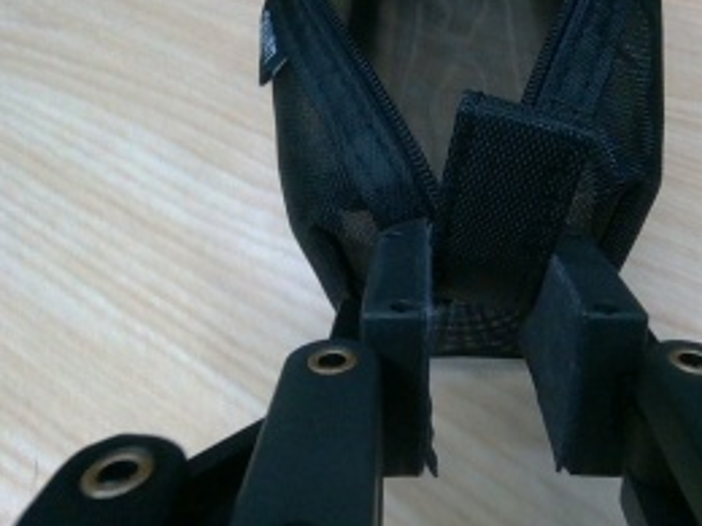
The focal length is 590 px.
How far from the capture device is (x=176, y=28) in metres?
0.259

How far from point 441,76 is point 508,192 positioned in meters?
0.147

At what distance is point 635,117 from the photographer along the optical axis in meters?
0.088

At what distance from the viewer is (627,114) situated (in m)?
0.088

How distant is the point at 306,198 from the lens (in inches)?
3.87

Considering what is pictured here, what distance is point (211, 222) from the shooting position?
0.619ft

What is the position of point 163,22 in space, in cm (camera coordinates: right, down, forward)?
(-8.1, -10.5, 26.2)

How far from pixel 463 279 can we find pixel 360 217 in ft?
0.065

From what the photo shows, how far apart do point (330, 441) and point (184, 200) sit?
15.1 cm

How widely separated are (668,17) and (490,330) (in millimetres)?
175

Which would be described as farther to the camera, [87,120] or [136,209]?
[87,120]

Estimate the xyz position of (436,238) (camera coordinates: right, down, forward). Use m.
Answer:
(0.013, -0.004, 0.085)

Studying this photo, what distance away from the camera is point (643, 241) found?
15.6cm

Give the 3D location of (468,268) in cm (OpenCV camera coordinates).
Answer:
(1.8, 0.1, 8.6)

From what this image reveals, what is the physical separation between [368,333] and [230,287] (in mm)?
105

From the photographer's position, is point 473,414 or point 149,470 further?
point 473,414

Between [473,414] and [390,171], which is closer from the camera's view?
[390,171]

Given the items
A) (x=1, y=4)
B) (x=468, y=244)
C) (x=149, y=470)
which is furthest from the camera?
(x=1, y=4)

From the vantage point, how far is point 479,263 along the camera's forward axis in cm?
8.5

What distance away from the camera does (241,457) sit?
0.235 feet

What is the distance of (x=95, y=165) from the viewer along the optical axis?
214 millimetres

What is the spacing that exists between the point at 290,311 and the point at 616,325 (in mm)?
107

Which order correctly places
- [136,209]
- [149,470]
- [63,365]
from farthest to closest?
1. [136,209]
2. [63,365]
3. [149,470]
